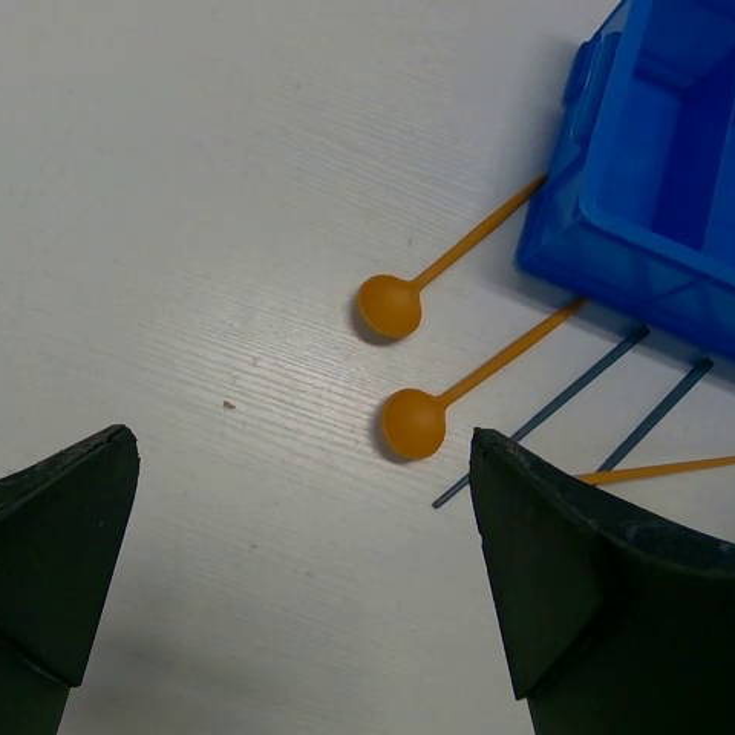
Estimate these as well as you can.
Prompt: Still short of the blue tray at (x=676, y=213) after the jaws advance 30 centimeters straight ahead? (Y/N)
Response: N

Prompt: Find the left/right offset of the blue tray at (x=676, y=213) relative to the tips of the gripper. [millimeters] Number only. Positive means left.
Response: -236

